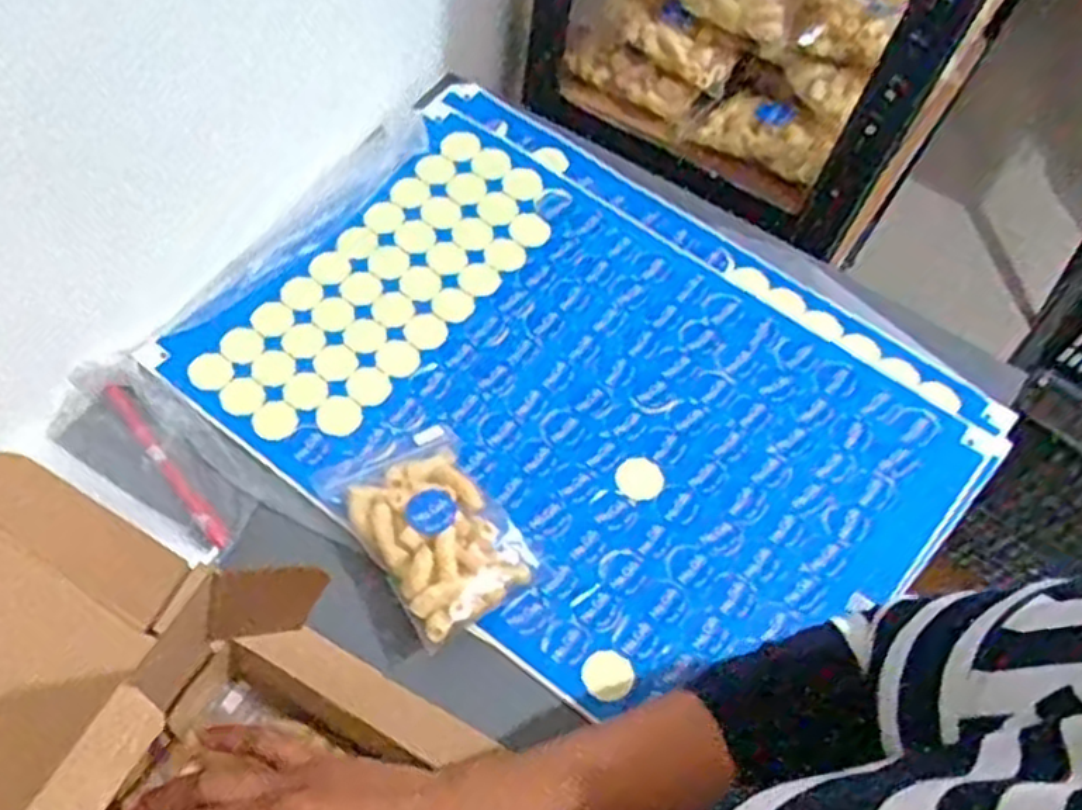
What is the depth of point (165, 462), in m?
0.588
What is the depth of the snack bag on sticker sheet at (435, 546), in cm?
56.7
